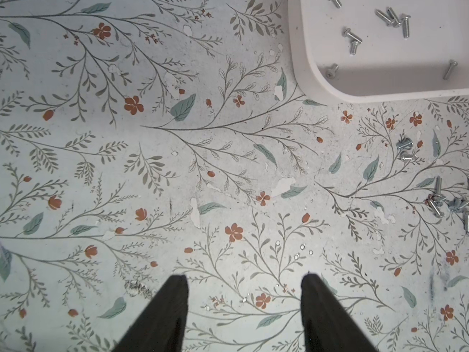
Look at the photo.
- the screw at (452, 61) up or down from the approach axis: up
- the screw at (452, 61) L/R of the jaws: right
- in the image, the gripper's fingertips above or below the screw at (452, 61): below
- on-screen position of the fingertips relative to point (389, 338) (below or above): above
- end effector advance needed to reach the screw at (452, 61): 252 mm
